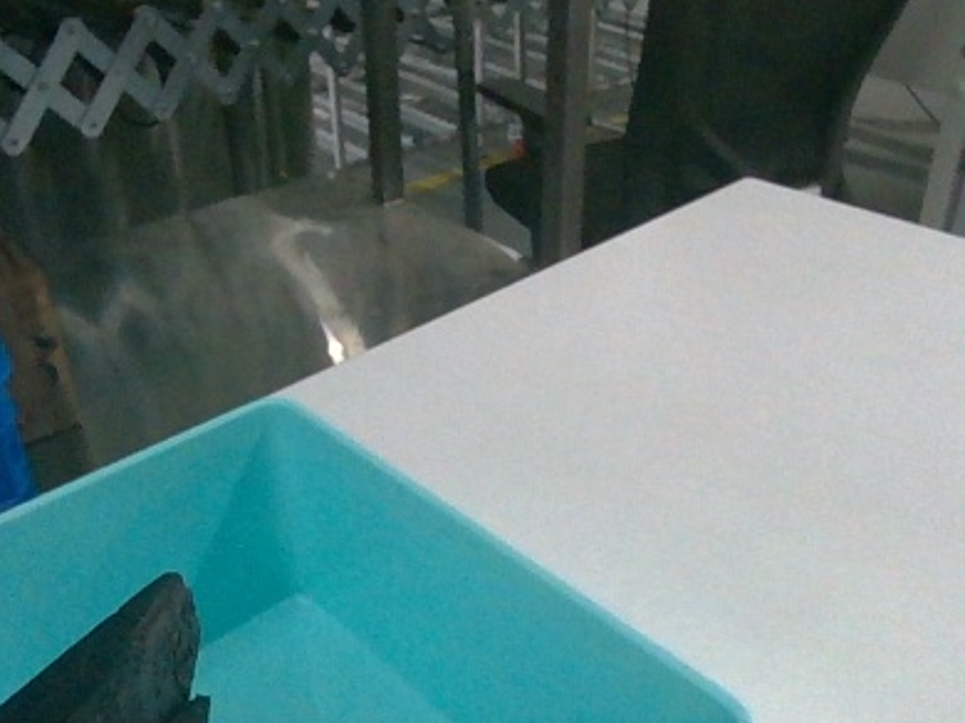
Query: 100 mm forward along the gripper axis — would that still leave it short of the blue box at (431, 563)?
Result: Yes
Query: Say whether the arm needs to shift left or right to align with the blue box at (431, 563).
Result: left
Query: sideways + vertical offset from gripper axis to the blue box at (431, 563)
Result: 43 mm to the left and 176 mm down
